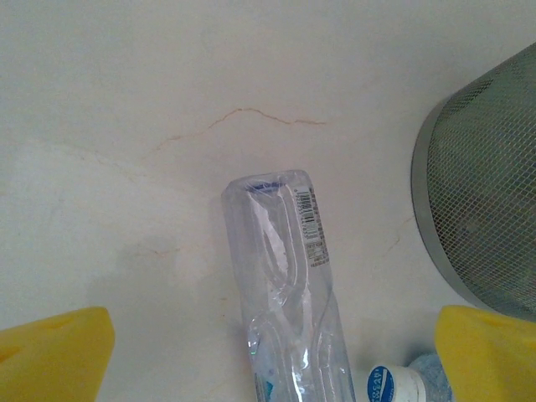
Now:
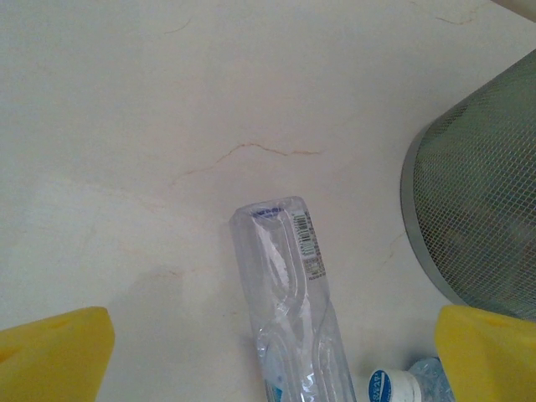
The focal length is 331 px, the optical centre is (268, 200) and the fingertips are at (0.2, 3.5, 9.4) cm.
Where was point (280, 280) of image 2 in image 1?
[277, 265]
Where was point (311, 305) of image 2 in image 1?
[312, 295]
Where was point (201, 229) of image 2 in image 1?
[189, 202]
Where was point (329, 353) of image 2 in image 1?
[330, 350]
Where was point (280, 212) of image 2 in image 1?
[280, 187]
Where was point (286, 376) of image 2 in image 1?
[278, 370]
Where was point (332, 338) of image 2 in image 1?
[334, 333]
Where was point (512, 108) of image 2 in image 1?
out of view
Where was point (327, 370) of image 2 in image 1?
[327, 369]
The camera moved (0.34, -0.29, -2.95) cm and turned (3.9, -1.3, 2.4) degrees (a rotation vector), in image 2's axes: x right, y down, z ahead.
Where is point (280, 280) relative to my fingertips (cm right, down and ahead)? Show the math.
Match in image 1: (277, 265)
Lens distortion: small
Without the rotation = (277, 265) rotated by (-3.9, 1.3, -2.4) degrees = (288, 288)
Disparity in x = 288 - 280 = 8 px, too small to triangulate
Estimated depth ≈ 20.0 cm
Right of the camera = (x - centre x) × depth / focal length = (280 - 268) × 20.0 / 331 = 0.7 cm
Down from the camera = (y - centre y) × depth / focal length = (280 - 200) × 20.0 / 331 = 4.8 cm
Offset = (right, down, depth) - fingertips = (0.7, 4.8, 20.0) - (0.2, 3.5, 9.4) = (0.5, 1.3, 10.6) cm
Is that point where the fingertips would close? no
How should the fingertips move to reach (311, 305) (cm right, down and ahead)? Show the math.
Match in image 1: (312, 295)
Lens distortion: small
Without the rotation = (312, 295) rotated by (-3.9, 1.3, -2.4) degrees = (325, 318)
Disparity in x = 325 - 311 = 14 px
Pixels from centre = 325 - 268 = 57 px
Depth = (focal length × move right - pixels from centre × move ahead) / disparity = (331 × 0.34 - 57 × (-2.95)) / 14 = (112.54 - (-168.15)) / 14 = 280.69 / 14 = 20.0 cm
Right of the camera = (x - centre x) × depth / focal length = (311 - 268) × 20.0 / 331 = 2.6 cm
Down from the camera = (y - centre y) × depth / focal length = (305 - 200) × 20.0 / 331 = 6.3 cm
Offset = (right, down, depth) - fingertips = (2.6, 6.3, 20.0) - (0.2, 3.5, 9.4) = (2.4, 2.8, 10.6) cm
Is that point where the fingertips would close? no
